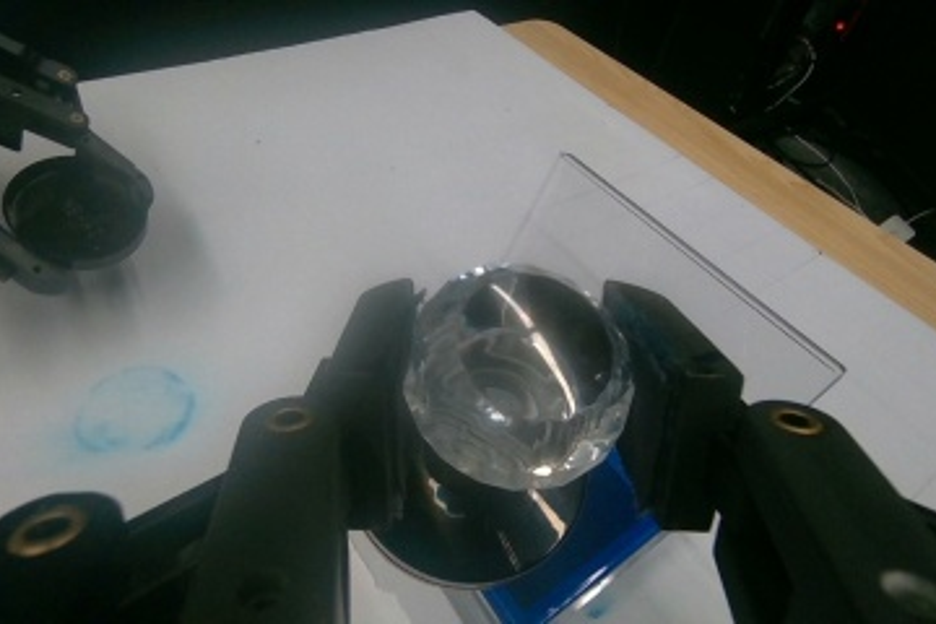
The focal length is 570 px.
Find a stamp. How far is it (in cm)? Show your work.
Position in the image: (518, 370)
Endpoints: (410, 359), (630, 398)
Apparent size = √((630 - 410)² + (398 - 359)²) = 223 px
Physical size ≈ 3.4 cm
Depth = focal length · physical size / apparent size = 570 · 3.4 / 223 = 8.7 cm
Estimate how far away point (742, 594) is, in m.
0.067
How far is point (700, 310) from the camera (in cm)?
21.1
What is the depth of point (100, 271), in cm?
29.8
